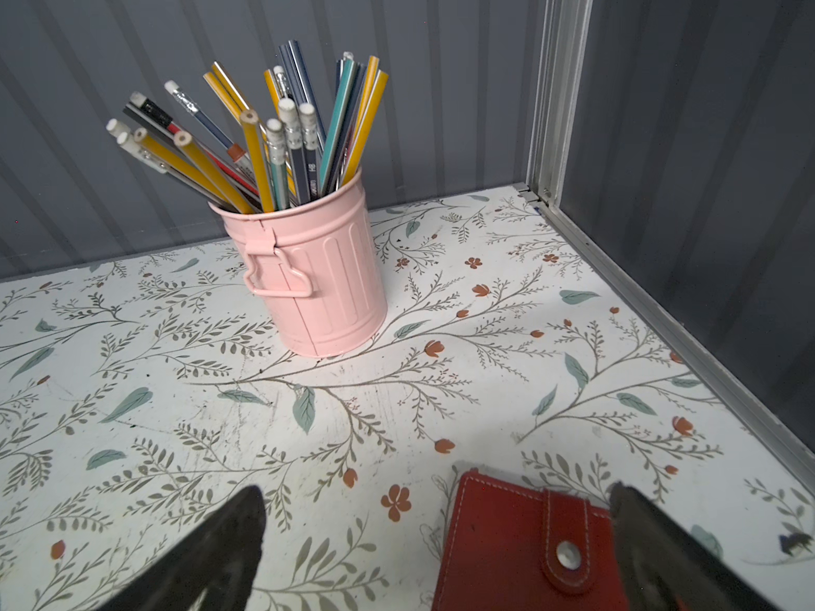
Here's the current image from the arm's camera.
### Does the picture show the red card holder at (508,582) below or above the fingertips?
below

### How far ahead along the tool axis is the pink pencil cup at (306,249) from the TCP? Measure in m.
0.141 metres

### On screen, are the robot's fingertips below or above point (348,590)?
above

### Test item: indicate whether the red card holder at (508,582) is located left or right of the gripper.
right

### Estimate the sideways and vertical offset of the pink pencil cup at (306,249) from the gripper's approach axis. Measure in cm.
left: 7.7 centimetres, up: 2.1 centimetres

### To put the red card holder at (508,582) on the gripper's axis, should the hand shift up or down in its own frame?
down

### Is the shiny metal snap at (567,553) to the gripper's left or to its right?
right

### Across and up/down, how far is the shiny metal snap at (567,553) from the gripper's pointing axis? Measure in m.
right: 0.056 metres, down: 0.069 metres

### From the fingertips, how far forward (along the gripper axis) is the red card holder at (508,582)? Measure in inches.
0.8 inches

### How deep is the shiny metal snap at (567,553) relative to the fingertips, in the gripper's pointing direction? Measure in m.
0.027 metres

